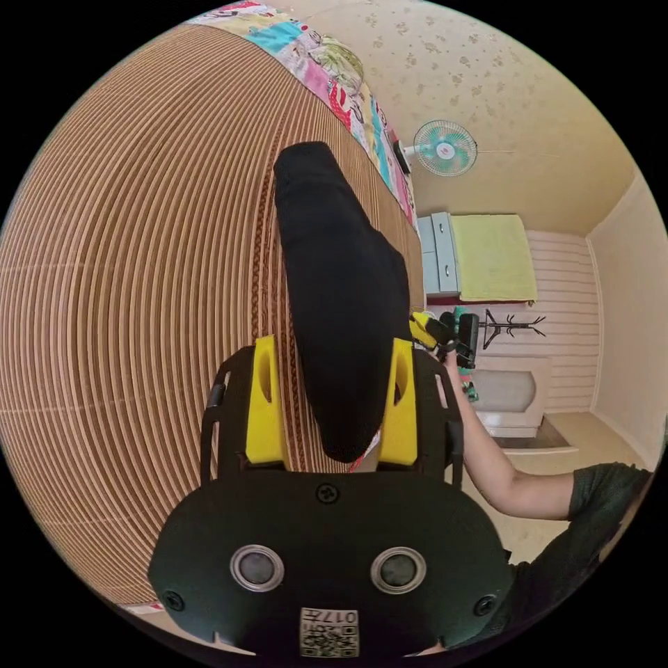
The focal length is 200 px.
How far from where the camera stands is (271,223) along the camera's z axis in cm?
20.7

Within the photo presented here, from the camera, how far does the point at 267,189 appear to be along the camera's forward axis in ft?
0.647

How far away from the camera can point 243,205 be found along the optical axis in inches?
6.92

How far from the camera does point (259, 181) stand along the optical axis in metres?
0.187

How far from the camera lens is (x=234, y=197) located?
0.165 metres

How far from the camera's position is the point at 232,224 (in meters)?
0.169

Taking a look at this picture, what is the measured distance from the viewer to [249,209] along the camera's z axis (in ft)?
0.599
